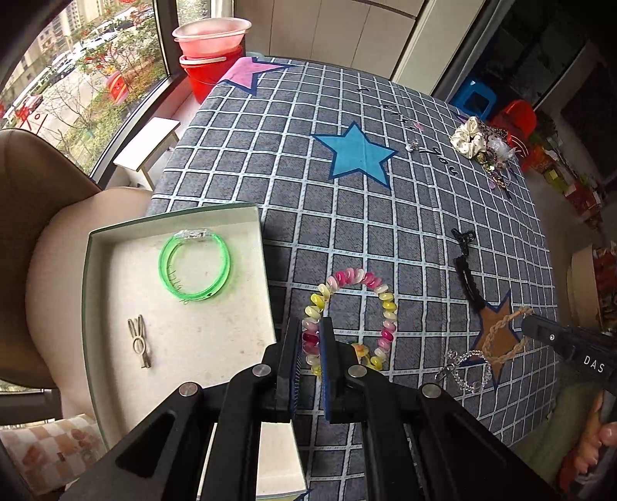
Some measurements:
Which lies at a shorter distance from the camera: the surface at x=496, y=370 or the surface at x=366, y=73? the surface at x=496, y=370
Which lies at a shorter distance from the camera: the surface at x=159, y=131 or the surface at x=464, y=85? the surface at x=159, y=131
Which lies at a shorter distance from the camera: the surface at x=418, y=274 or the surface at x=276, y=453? the surface at x=276, y=453
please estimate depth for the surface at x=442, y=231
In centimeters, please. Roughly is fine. 29 centimetres
